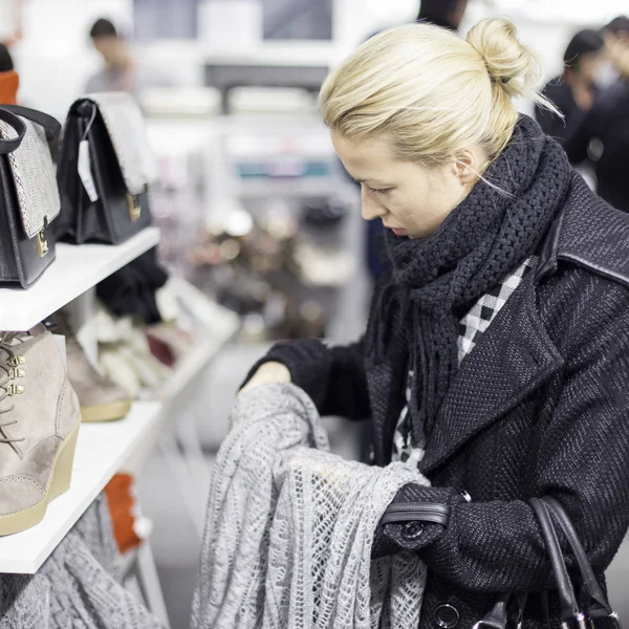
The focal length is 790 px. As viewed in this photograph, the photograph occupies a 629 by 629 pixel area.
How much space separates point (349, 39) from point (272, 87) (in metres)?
0.65

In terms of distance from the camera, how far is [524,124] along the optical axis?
115 cm

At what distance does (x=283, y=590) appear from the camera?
118cm

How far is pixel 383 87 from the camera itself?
3.49 feet

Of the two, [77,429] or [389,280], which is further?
[389,280]

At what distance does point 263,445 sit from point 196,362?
1116 millimetres

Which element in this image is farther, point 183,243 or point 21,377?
point 183,243

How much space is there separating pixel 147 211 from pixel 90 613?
0.81m

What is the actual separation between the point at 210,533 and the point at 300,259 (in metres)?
2.50

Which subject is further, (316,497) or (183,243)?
(183,243)

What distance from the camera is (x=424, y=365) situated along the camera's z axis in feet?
3.93

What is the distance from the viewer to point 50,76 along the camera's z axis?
4.73 metres

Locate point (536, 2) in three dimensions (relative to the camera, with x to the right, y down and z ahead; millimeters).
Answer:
(1267, -1783, 4500)

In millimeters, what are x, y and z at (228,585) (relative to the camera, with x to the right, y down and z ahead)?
(-136, 427, 1239)

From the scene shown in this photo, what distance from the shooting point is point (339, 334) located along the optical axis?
3.86 meters

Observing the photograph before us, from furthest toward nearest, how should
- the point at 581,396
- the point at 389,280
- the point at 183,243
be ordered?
the point at 183,243 > the point at 389,280 > the point at 581,396

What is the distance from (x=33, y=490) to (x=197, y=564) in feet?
5.15

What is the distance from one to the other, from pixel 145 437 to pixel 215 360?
1.03 m

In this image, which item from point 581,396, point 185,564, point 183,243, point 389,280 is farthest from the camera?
point 183,243

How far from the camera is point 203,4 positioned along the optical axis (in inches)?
176

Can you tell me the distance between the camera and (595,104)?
2.78 meters

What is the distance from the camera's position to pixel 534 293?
1.06 m

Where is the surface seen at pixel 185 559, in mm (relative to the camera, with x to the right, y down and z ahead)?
(-422, 798, 2566)
